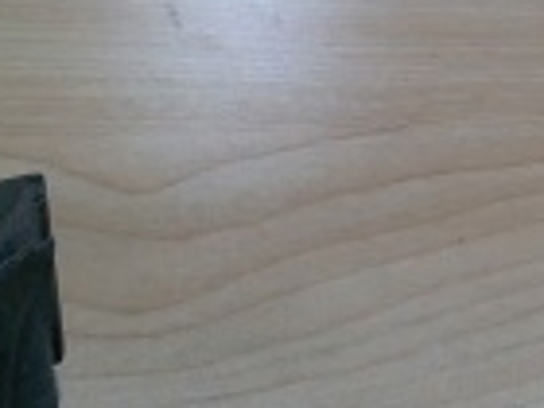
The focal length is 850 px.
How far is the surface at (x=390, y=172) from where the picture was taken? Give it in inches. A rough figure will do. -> 6
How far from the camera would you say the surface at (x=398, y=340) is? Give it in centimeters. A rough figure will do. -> 14
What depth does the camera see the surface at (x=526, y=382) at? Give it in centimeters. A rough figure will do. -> 14
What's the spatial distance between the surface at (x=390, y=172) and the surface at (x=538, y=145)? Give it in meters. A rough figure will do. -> 0.04
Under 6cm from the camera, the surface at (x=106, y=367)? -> no
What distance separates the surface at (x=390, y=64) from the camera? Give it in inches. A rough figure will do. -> 7
